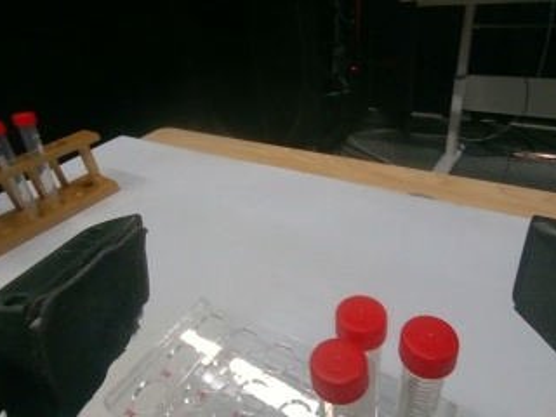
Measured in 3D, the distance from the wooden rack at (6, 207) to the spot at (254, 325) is 47.5 cm.
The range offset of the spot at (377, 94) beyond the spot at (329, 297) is 170.1 cm.
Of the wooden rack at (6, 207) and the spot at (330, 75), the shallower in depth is the wooden rack at (6, 207).
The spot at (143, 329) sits 32.0 cm from the camera.
